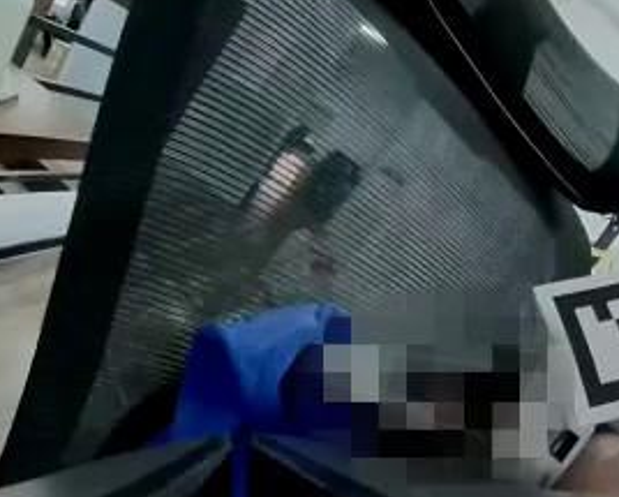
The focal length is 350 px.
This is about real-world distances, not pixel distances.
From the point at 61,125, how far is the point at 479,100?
17.10 inches

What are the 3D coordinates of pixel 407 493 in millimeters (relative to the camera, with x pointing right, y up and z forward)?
(23, -52, 67)

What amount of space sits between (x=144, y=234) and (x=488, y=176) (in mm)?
282

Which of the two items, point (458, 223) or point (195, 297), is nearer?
point (195, 297)

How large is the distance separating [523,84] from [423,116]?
0.343ft

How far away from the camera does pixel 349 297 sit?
0.850 feet

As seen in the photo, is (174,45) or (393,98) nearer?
(174,45)

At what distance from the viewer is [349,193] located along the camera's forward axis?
23.7 cm

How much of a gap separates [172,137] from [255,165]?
0.051m

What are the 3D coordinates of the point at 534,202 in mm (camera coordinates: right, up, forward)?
(231, 48, 340)

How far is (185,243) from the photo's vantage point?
0.188 meters

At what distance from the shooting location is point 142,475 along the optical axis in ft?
0.211

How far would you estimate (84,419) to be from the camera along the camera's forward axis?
17.3 centimetres

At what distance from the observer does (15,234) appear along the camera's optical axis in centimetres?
97.2

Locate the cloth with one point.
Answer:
(262, 366)

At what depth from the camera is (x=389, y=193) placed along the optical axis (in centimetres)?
25.3

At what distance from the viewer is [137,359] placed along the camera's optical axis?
18.4cm

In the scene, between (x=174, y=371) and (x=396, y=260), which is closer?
(x=174, y=371)
